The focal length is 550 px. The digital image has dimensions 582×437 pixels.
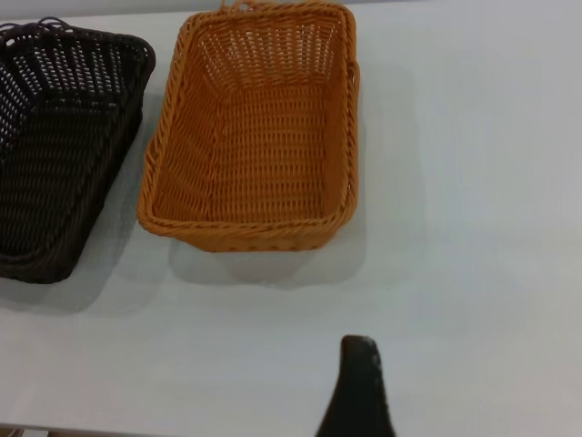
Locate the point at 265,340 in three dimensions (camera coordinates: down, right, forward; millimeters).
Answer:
(104, -18, 492)

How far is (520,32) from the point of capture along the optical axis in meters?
0.651

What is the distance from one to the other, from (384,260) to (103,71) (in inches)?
15.40

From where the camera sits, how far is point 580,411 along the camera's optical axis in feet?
1.419

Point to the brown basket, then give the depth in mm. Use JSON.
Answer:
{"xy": [255, 127], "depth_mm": 617}

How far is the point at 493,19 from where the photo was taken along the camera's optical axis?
66.7cm

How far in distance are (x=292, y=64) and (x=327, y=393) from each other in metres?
0.364

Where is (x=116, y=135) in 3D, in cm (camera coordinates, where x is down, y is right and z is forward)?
(-8.9, -17.2, 56.4)

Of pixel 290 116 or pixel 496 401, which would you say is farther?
pixel 290 116

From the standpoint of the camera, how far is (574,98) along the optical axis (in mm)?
591

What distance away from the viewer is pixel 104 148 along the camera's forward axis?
0.551 metres

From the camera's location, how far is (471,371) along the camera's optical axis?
0.458m

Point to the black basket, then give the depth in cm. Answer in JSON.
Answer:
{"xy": [65, 137], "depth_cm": 64.4}

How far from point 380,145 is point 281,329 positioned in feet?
0.743

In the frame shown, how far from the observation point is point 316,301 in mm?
505

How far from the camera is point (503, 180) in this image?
54.8cm

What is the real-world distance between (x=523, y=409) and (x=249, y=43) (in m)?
0.447
